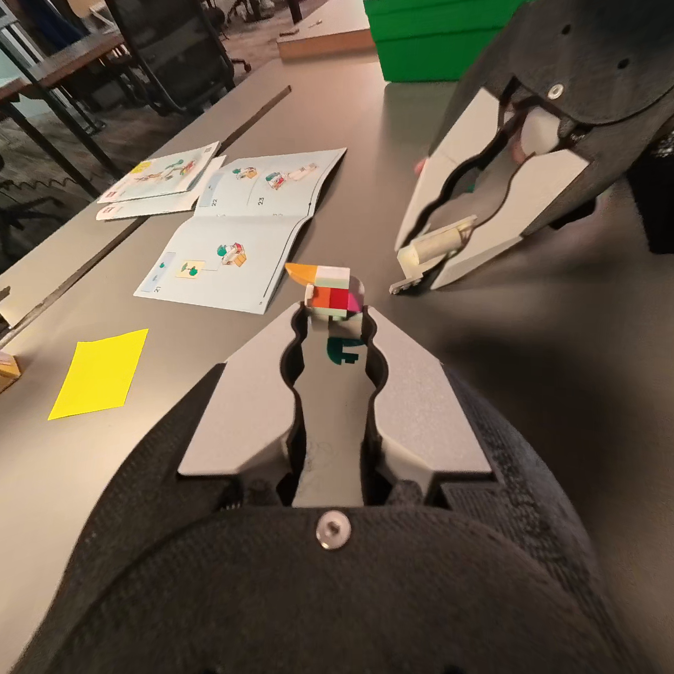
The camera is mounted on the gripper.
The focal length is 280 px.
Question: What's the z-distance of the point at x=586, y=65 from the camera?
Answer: about 5.0 in

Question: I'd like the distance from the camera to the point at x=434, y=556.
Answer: about 1.8 in

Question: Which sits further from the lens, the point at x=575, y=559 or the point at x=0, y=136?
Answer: the point at x=0, y=136

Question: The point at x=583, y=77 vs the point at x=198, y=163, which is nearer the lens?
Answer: the point at x=583, y=77

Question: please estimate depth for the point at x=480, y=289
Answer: about 8.1 in

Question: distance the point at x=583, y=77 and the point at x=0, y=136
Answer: about 276.1 in

